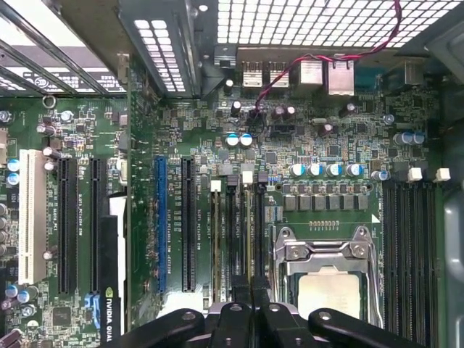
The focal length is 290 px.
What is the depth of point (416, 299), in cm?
20.4
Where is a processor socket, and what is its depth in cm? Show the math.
Pixel: (330, 278)
Opposite edges: (271, 277), (377, 276)
Span in pixels = sqrt((377 - 271)^2 + (277 - 276)^2) = 106 px
Actual span: about 7.5 cm
Distance = focal length * actual span / span in pixels = 290 * 7.5 / 106 = 20.5 cm
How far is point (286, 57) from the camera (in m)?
0.180
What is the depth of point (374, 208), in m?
0.207
